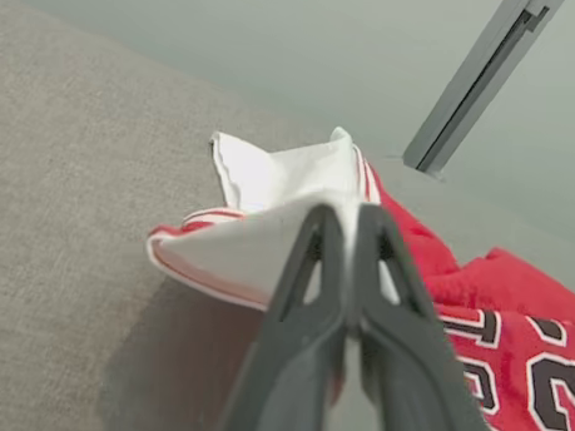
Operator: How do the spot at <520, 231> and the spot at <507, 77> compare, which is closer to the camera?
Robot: The closer one is the spot at <520, 231>.
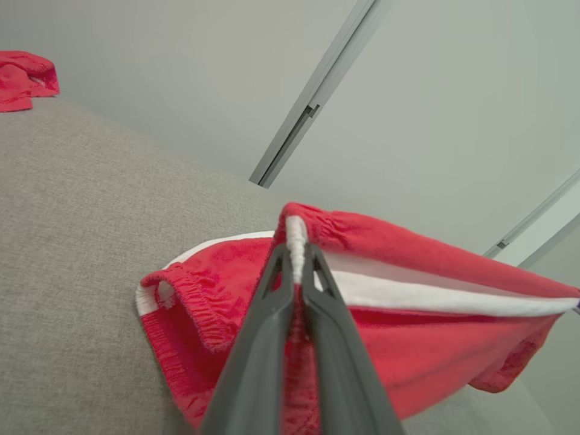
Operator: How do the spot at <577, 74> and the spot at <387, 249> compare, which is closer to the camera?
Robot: The closer one is the spot at <387, 249>.
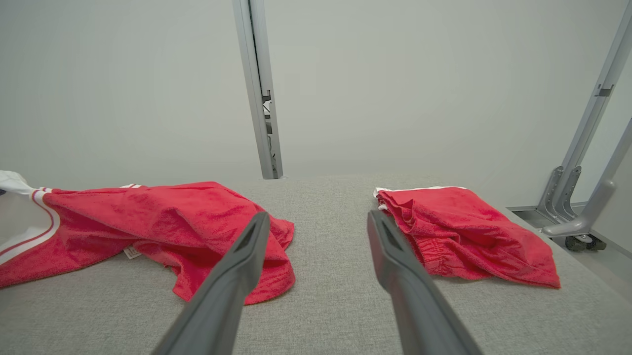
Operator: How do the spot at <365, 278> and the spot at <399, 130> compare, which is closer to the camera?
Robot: The closer one is the spot at <365, 278>.
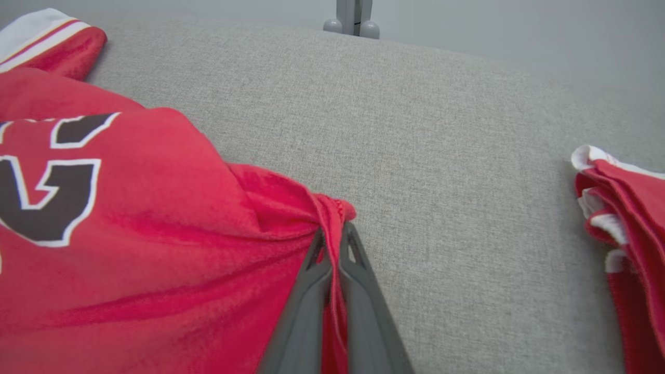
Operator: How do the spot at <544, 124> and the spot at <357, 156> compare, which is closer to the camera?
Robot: The closer one is the spot at <357, 156>.
